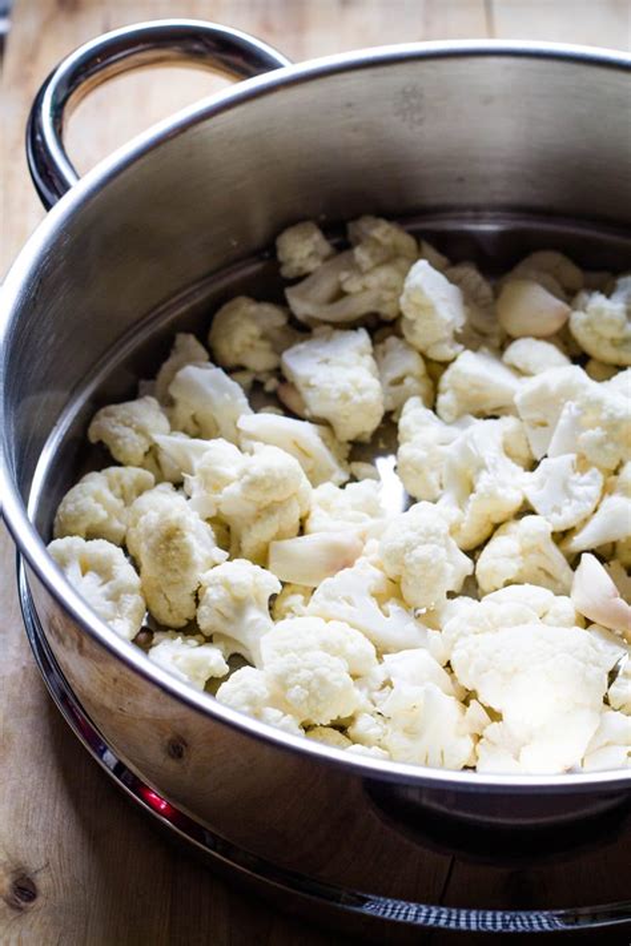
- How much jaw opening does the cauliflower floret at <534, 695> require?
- 4.1cm
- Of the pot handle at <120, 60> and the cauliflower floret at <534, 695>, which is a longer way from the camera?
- the pot handle
